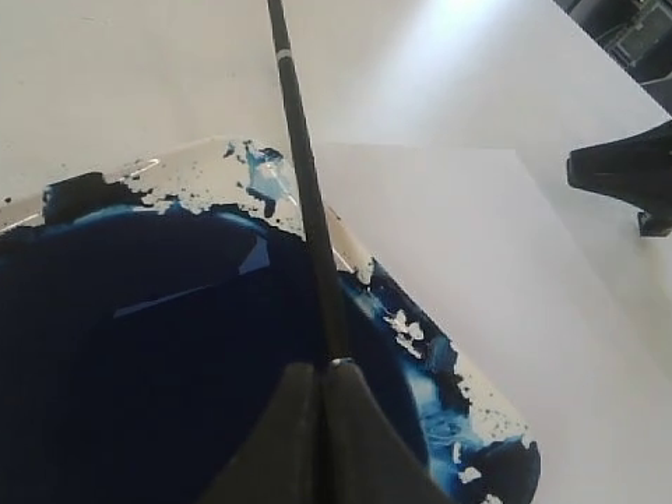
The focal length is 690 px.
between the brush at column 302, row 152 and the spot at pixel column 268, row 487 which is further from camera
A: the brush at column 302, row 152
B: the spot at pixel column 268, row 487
A

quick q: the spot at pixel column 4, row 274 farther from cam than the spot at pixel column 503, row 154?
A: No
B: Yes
A

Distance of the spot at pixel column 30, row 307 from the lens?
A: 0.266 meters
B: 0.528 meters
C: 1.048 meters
A

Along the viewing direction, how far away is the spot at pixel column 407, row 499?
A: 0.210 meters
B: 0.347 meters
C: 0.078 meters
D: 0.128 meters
C

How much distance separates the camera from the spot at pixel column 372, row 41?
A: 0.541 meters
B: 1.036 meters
A

